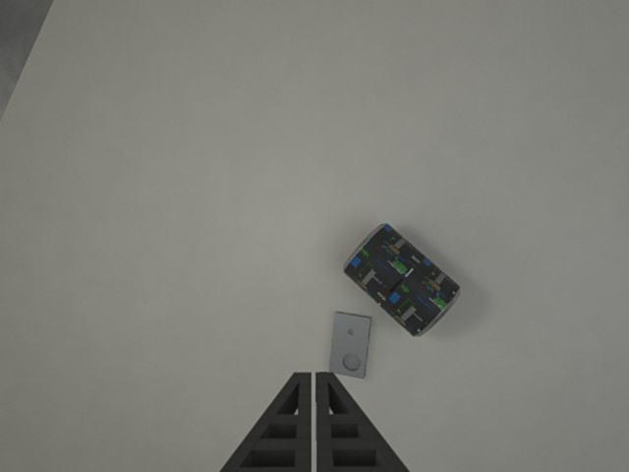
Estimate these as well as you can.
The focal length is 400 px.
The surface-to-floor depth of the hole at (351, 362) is 7 mm.
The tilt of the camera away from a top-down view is 15 deg.
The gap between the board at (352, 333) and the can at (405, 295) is 30 mm.
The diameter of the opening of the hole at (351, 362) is 22 mm.
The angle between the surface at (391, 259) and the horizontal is 21 deg.
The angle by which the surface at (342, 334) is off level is 1 deg.
